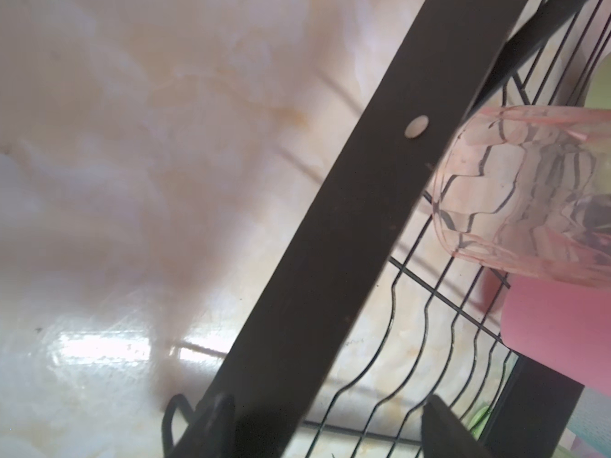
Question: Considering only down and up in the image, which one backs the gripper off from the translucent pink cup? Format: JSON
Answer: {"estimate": "down"}

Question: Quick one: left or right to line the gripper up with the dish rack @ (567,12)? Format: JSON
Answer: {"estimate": "right"}

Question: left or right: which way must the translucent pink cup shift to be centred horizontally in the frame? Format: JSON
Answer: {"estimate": "left"}

